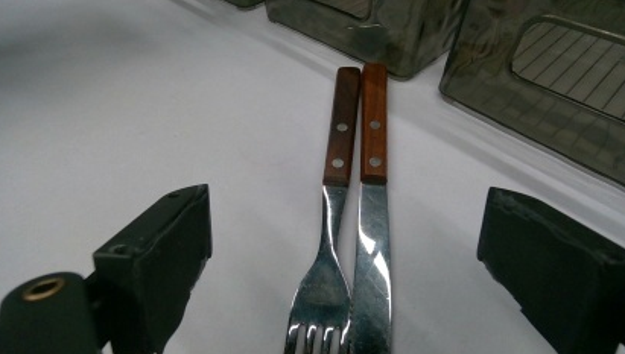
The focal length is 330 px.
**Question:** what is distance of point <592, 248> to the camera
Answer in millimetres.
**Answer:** 61

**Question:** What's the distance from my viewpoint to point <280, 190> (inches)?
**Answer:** 6.6

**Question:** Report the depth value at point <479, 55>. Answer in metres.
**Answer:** 0.175

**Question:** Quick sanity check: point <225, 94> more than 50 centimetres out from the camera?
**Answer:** No

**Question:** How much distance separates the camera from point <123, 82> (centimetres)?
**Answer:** 23.9

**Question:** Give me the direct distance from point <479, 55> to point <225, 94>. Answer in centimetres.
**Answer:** 15.5

